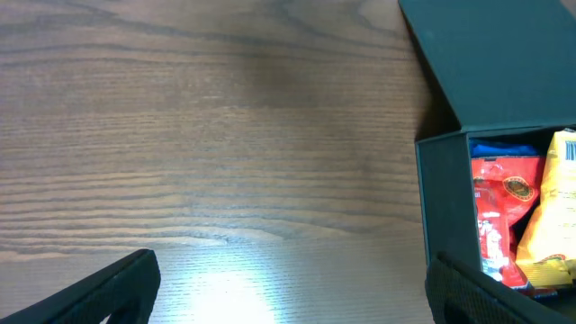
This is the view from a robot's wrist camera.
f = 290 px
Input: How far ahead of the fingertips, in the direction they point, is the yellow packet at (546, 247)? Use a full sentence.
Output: Depth-wise, along the approach, the yellow packet at (546, 247) lies in front of the fingers by 14.9 cm.
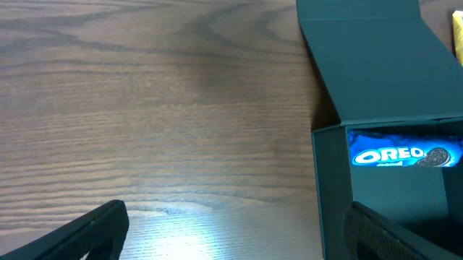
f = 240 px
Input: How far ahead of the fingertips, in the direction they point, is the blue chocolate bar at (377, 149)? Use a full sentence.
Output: Depth-wise, along the approach, the blue chocolate bar at (377, 149) lies in front of the fingers by 18.3 cm.
